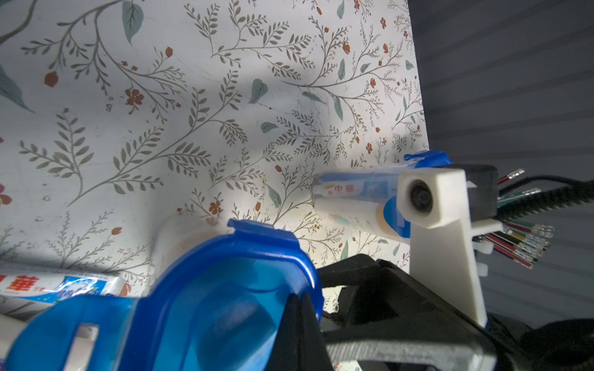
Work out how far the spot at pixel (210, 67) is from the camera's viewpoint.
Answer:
About 211 mm
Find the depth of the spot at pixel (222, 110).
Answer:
About 218 mm
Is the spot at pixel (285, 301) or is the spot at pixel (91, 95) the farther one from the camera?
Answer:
The spot at pixel (91, 95)
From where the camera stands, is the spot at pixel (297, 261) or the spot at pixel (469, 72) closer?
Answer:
The spot at pixel (297, 261)
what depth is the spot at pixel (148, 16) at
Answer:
About 181 mm
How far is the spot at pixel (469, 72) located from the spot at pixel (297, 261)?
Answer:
About 546 mm
